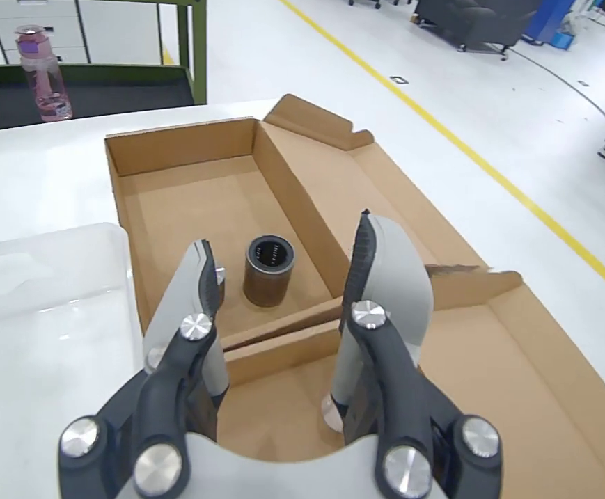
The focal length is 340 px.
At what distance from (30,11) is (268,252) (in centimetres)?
197.0

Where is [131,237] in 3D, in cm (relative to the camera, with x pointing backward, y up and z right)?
(-39.5, 1.4, -20.8)

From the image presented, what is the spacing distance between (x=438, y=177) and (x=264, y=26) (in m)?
1.95

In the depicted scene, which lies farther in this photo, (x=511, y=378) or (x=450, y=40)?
(x=450, y=40)

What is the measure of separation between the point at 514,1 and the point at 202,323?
4.27 metres

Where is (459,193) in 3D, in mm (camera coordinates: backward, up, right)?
(-1643, 281, 777)

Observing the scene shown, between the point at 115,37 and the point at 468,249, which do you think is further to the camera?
the point at 115,37

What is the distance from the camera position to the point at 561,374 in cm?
38.8

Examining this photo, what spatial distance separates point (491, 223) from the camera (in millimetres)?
1542

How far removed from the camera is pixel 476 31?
3055 mm

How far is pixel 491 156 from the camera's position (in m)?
1.95

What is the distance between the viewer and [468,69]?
113.18 inches

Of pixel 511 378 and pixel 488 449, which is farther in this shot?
pixel 511 378

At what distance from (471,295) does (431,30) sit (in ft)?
13.43

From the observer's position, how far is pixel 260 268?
33.2cm

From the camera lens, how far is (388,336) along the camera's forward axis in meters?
0.09

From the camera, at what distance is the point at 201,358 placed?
8.5cm

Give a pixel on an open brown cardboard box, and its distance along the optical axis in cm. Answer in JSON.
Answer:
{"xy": [561, 374], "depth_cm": 38.8}
